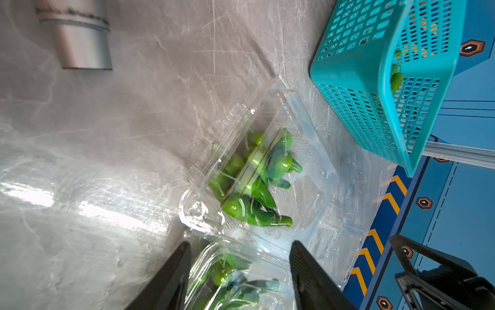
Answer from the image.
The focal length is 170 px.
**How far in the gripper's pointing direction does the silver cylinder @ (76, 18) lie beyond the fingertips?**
~1.8 inches

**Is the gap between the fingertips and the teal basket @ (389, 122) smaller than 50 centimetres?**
yes

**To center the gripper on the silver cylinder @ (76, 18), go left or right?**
left

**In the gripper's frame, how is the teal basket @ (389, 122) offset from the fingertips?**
right 6.5 inches, up 1.2 inches, forward 4.9 inches

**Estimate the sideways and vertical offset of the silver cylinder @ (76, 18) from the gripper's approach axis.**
left 3.3 inches, up 4.1 inches

